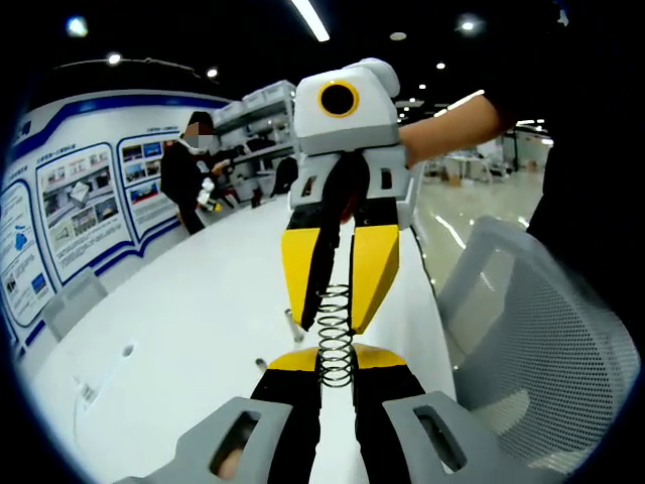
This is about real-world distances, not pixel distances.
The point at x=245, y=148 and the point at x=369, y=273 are 2.495 metres apart.
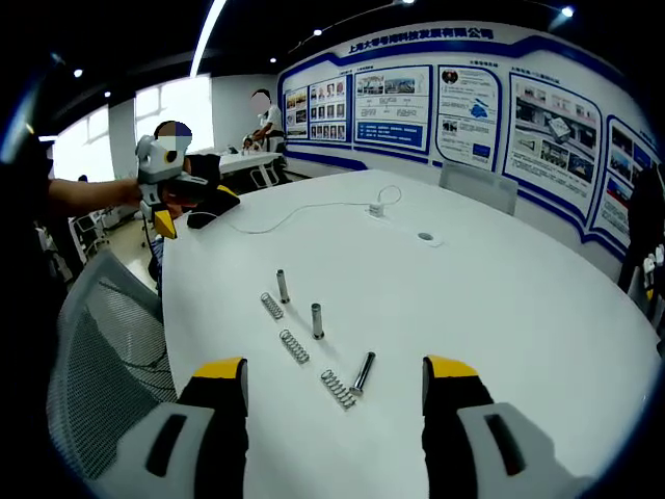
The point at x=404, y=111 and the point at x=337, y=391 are 2.654 metres apart.
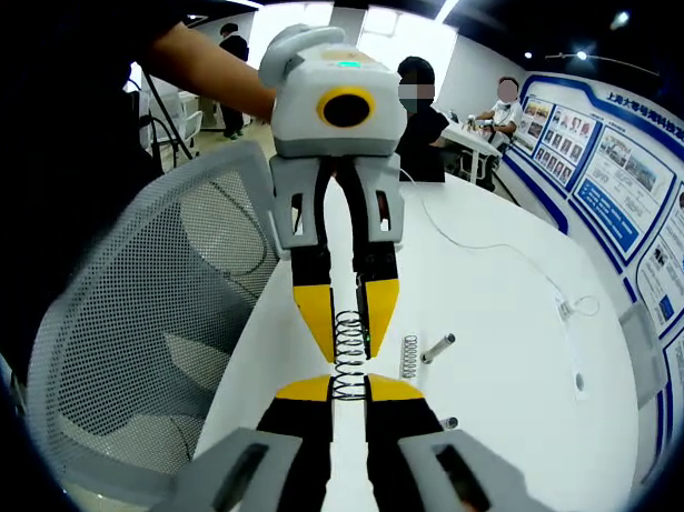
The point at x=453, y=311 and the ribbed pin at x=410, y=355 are 0.111 metres apart.
